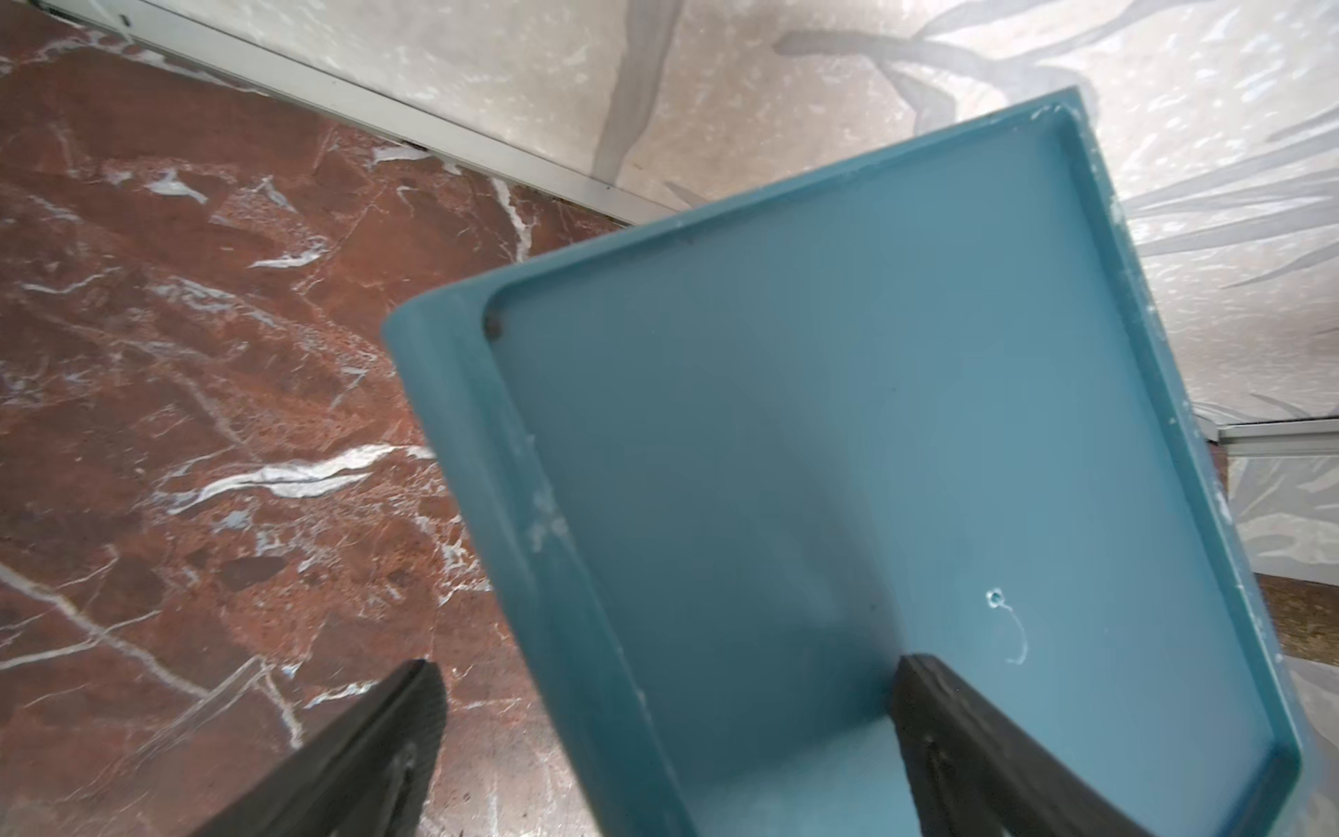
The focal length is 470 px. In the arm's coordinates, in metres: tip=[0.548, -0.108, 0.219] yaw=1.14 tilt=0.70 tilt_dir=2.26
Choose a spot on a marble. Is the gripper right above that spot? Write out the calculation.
Marble: pixel (239, 556)
Going straight down, the gripper lands at: (667, 682)
Gap right in the image ≈ -0.156 m
Gap up in the image ≈ 0.006 m
Image right, in the arm's axes = (cos(yaw), sin(yaw)) = (cos(1.14), sin(1.14)) = (0.418, 0.909)
Image up, in the arm's axes = (-sin(yaw), cos(yaw)) = (-0.909, 0.418)
Move = gap right * image right + gap up * image up = -0.156 * (0.418, 0.909) + 0.006 * (-0.909, 0.418) = (-0.071, -0.139) m
Goal = tip + move = (0.548, -0.108) + (-0.071, -0.139) = (0.477, -0.247) m
Distance to move = sqrt((-0.071)^2 + (-0.139)^2) = 0.156 m
Lined up (within 0.02 m)? 0.156 >= 0.02, so no
